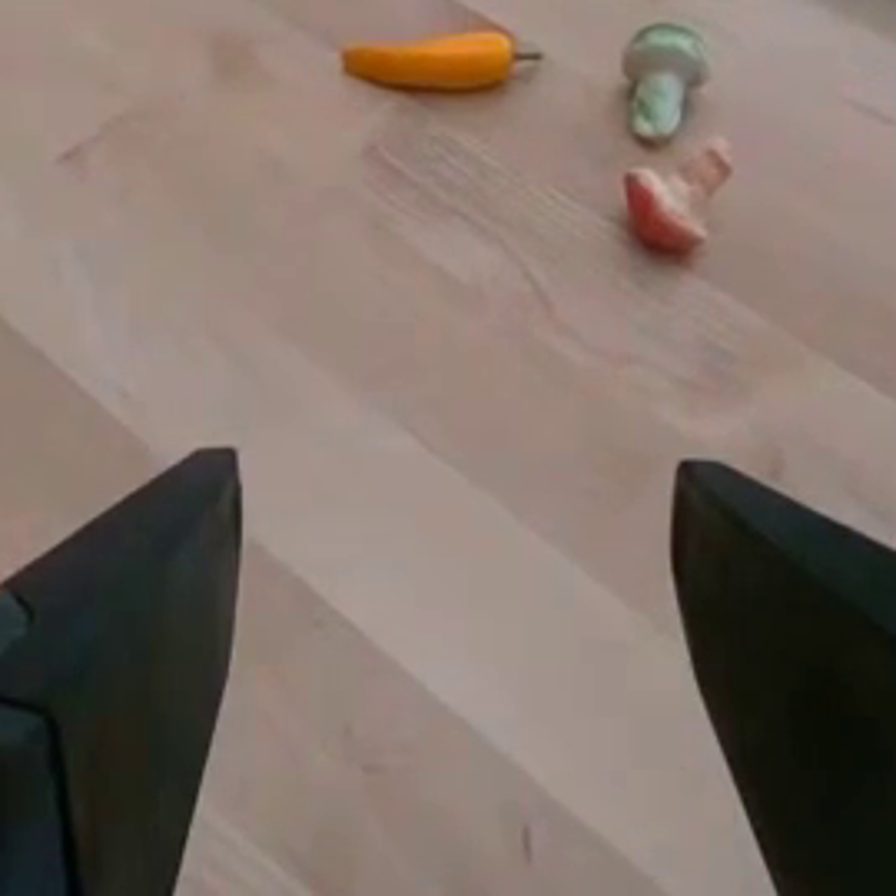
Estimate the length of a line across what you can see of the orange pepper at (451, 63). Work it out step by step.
True span ≈ 6.6 cm
Opposite edges: (347, 74), (542, 54)
Apparent span = √((542 − 347)² + (74 − 54)²) = 196 px
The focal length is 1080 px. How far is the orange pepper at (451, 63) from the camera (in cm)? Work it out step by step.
Distance from the camera = focal length × true span ÷ apparent span = 1080 × 6.6 ÷ 196 = 36.4 cm
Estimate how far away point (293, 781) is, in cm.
23.0
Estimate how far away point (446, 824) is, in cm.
22.5
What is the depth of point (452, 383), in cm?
28.7
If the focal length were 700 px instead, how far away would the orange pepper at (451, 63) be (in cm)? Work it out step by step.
Distance from the camera = focal length × true span ÷ apparent span = 700 × 6.6 ÷ 196 = 23.6 cm
